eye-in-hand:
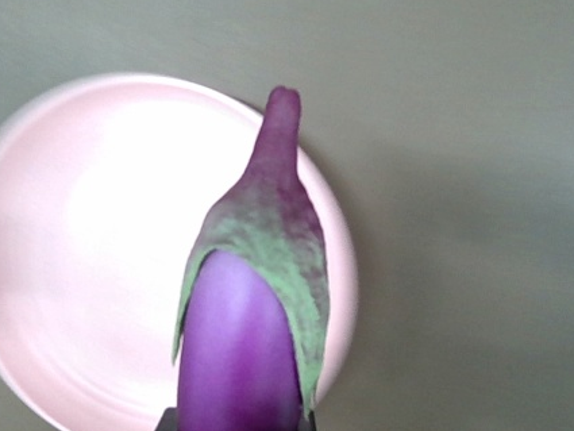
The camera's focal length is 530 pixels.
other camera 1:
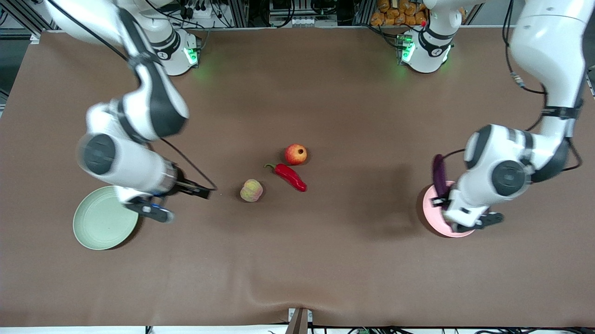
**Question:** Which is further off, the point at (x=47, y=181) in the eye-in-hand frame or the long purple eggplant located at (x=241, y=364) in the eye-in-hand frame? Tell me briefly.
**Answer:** The point at (x=47, y=181) in the eye-in-hand frame is further.

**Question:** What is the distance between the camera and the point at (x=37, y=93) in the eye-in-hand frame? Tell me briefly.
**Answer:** Somewhere near 26.9 cm.

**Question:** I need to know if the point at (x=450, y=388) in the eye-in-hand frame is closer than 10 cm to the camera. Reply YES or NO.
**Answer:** NO

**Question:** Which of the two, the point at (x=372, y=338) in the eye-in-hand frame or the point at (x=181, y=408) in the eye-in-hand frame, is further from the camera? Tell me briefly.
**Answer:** The point at (x=372, y=338) in the eye-in-hand frame is more distant.

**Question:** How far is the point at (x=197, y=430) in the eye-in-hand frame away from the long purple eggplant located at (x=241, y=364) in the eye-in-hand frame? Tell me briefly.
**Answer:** 2.0 cm or so.

